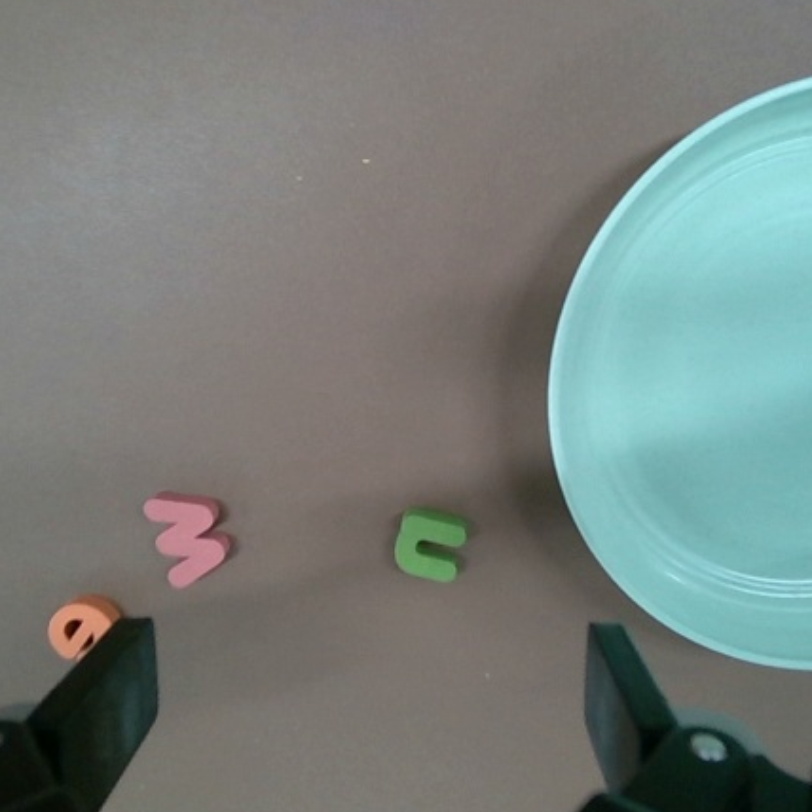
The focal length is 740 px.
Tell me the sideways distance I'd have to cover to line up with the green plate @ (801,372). 14.3 centimetres to the right
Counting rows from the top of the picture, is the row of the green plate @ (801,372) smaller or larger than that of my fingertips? smaller
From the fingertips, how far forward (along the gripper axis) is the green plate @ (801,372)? about 9.6 centimetres
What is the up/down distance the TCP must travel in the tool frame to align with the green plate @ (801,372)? 4.9 centimetres up
